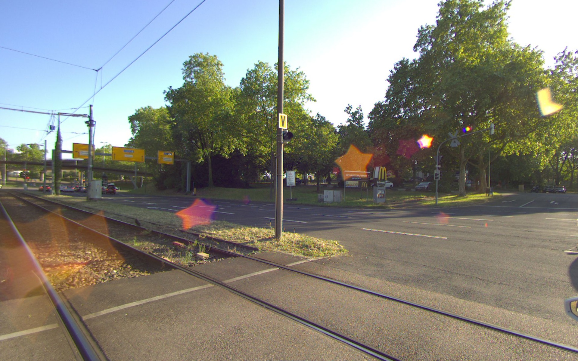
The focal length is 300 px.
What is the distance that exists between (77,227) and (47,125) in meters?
16.8

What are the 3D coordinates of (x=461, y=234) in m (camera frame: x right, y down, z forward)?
(5.90, 1.71, 10.28)

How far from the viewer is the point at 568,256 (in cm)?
681

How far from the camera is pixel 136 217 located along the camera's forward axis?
13.4 meters

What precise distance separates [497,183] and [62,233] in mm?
72146

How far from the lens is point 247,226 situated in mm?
10532

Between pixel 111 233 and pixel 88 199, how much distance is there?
1670 centimetres

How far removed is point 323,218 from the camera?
48.3ft

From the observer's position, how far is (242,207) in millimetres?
22003

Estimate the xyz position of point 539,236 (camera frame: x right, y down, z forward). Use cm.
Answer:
(831, 172, 991)

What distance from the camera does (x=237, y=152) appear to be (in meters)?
58.0

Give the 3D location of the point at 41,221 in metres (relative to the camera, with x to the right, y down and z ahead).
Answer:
(-10.17, 1.54, 12.10)

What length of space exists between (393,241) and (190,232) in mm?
6447

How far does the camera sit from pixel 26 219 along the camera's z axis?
42.3 ft

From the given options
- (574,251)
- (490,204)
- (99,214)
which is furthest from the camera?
(490,204)

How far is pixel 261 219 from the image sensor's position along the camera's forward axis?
46.4ft

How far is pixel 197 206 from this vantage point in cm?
2150

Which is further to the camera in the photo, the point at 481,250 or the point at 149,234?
the point at 149,234

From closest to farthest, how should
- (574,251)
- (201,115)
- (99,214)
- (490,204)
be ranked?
(574,251)
(99,214)
(490,204)
(201,115)

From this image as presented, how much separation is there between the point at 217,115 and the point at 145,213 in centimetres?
2439

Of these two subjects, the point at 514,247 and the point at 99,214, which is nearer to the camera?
the point at 514,247

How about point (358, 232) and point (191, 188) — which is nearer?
point (358, 232)

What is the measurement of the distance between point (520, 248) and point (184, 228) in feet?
33.3
